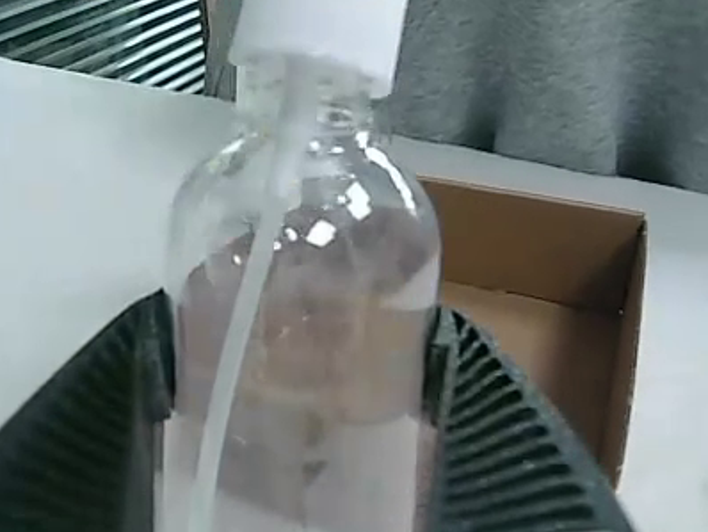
farther from lens, the point at (498,491) or the point at (184,282):
The point at (184,282)
estimated depth of the point at (381,490):
14.0 cm
additional distance the point at (345,177) beyond the point at (45,522):
3.2 cm
more distant: the point at (120,276) or the point at (351,296):
The point at (120,276)
the bottle at (303,242) camera range:
11.6 cm
